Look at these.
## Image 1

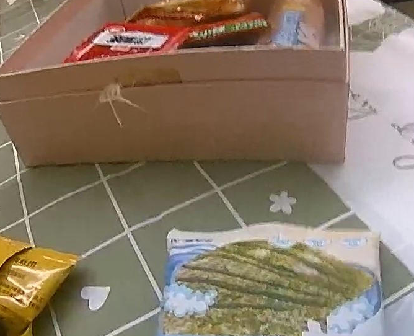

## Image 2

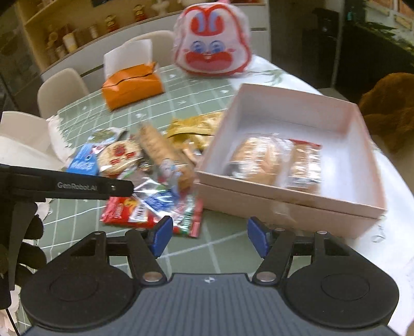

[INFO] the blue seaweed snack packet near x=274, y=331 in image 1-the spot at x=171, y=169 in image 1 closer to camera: the blue seaweed snack packet near x=274, y=331 in image 1
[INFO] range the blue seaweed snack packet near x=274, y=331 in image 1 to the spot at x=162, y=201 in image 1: 119 mm
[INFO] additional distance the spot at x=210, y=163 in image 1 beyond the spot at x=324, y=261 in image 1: 104 mm
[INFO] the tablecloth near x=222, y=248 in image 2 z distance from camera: 196 mm
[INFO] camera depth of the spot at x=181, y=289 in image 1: 151 mm
